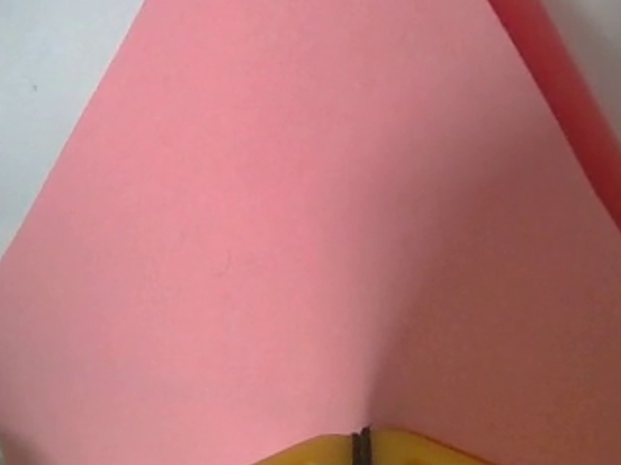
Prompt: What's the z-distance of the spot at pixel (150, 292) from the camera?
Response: about 13.2 cm

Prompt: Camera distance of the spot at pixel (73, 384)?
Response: about 16.6 cm

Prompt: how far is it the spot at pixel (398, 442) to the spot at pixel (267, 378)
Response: about 3.0 cm

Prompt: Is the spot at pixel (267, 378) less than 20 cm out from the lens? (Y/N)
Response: Y

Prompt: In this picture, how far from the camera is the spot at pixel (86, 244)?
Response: about 14.8 cm

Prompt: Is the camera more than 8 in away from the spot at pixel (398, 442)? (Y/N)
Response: N

